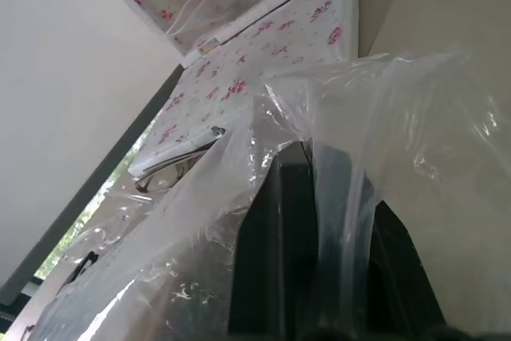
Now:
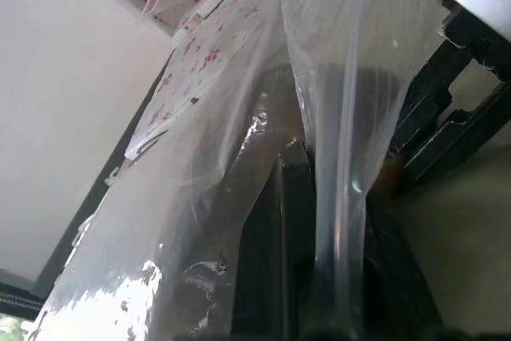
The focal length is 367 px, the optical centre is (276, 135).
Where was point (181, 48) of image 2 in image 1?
[194, 68]
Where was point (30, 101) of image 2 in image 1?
[27, 98]
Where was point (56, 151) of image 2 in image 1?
[46, 153]
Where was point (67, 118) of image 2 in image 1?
[63, 120]
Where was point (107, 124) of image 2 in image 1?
[103, 132]
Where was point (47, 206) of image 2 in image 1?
[27, 209]
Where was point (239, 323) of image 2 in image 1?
on the gripper
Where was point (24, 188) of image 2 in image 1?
[7, 187]
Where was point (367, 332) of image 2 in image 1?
on the gripper
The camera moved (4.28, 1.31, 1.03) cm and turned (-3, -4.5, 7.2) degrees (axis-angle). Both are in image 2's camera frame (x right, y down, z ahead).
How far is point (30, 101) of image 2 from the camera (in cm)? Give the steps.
Match in image 1: (27, 98)
Lens distortion: too large to triangulate
Depth by eye ≈ 55.5 cm
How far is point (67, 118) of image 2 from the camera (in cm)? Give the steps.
Match in image 1: (63, 120)
Lens distortion: small
Without the rotation = (63, 120) rotated by (3, 4.5, -7.2) degrees = (98, 126)
Shift in x = 98 - 67 = 31 px
Pixels from centre = 98 - 276 = -178 px
Depth = (focal length · move right - pixels from centre · move ahead) / shift = (367 · 4.28 - (-178) · 1.03) / 31 = (1570.76 - (-183.34)) / 31 = 1754.1 / 31 = 56.6 cm
